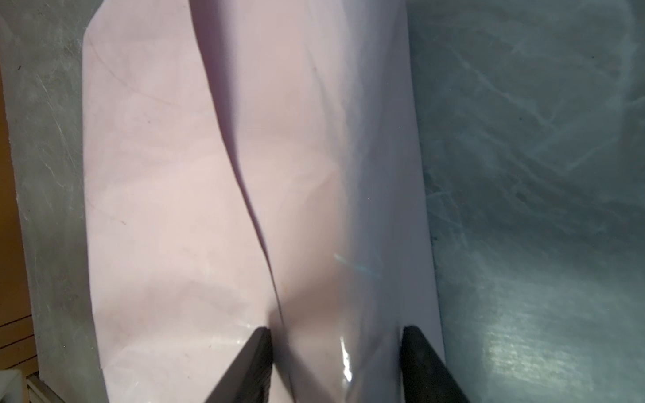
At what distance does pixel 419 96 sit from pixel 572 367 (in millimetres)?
121

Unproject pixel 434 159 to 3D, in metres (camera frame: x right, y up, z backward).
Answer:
(0.052, 0.019, -0.136)

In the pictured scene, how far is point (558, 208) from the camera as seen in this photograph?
4.43 inches

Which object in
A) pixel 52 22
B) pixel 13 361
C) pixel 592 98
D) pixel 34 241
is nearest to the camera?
pixel 592 98

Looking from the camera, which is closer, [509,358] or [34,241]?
[509,358]

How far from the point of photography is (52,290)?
0.467 meters

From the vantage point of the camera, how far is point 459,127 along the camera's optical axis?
0.417ft

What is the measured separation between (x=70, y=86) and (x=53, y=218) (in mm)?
182

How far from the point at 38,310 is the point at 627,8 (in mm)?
732

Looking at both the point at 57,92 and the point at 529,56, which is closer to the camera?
the point at 529,56

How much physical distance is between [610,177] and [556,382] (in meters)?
0.080

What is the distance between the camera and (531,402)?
0.131 m

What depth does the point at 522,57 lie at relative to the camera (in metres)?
0.110

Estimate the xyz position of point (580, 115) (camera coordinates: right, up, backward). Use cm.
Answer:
(9.6, 3.0, -10.3)

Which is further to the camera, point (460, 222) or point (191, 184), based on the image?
point (460, 222)

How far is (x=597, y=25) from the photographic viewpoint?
96 millimetres

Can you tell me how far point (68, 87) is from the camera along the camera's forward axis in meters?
0.350

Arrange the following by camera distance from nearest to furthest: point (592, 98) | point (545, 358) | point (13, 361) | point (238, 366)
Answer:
point (238, 366)
point (592, 98)
point (545, 358)
point (13, 361)

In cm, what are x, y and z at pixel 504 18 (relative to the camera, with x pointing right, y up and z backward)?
(7.4, 6.9, -11.1)

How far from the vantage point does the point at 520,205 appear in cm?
11.9

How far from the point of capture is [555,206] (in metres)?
0.113

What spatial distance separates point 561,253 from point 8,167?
28.58 inches

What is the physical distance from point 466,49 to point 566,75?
38 millimetres
